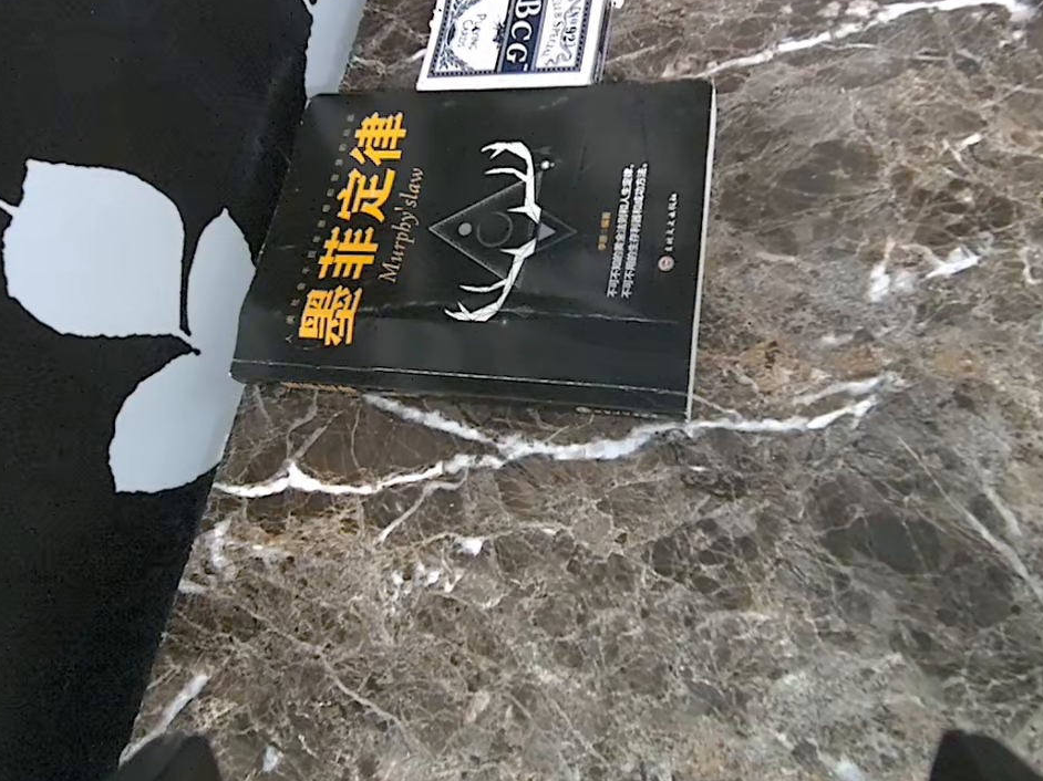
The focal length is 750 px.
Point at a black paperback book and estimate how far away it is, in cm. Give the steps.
Location: (487, 230)
Opposite edges: (461, 395), (486, 92)
Apparent size = sqrt((486 - 461)^2 + (395 - 92)^2) = 304 px
Real size ≈ 14.3 cm
Depth = focal length * real size / apparent size = 750 * 14.3 / 304 = 35.3 cm
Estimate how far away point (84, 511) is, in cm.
31.7
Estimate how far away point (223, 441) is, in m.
0.377
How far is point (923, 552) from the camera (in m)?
0.260
